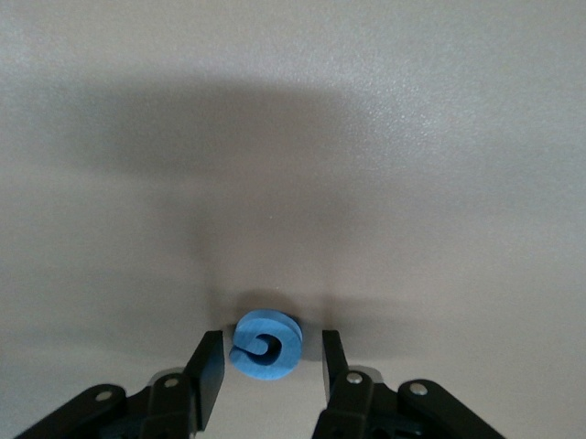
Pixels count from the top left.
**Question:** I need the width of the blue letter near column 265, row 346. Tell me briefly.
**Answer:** Roughly 0.030 meters.

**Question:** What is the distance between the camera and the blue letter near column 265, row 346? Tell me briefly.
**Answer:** Estimated at 0.153 meters.

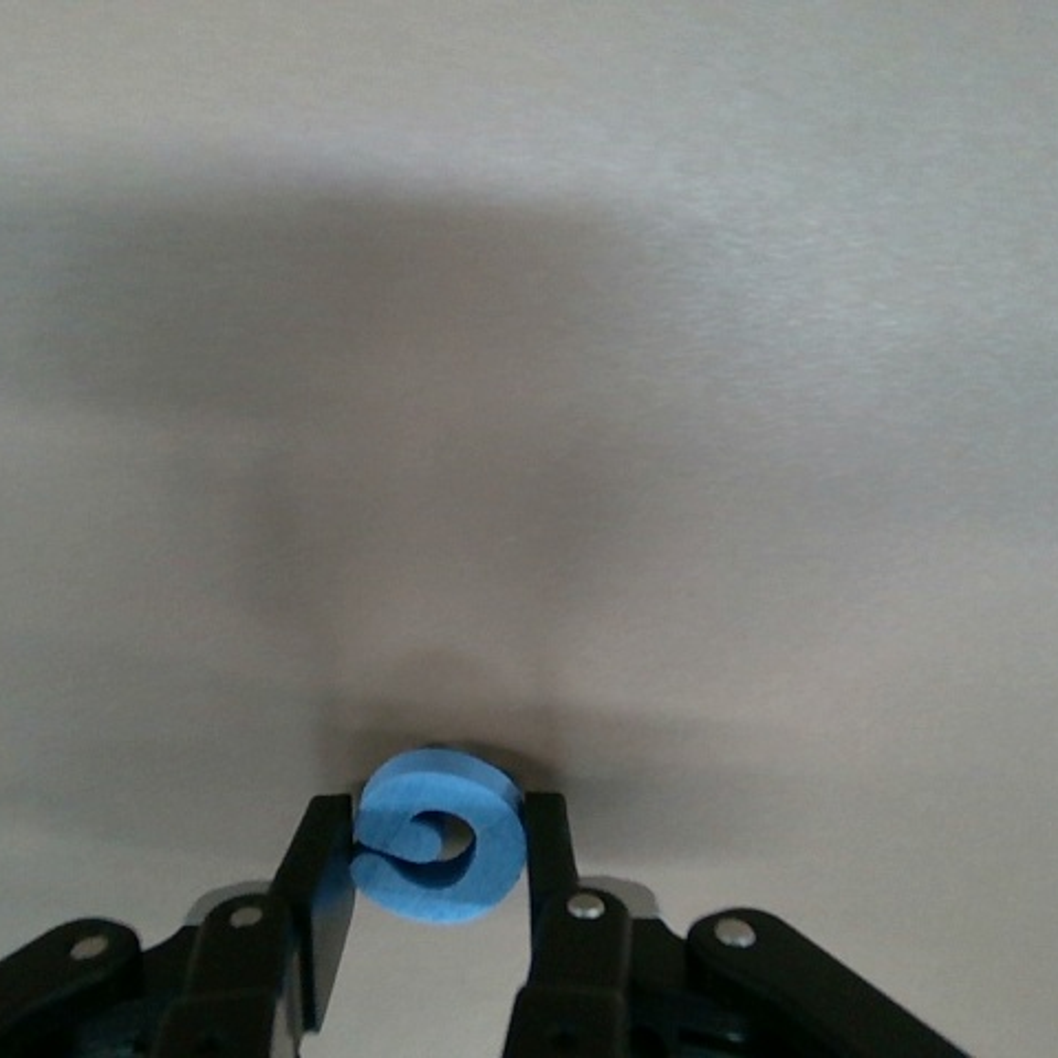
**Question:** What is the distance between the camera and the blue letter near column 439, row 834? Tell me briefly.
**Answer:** Estimated at 0.151 meters.

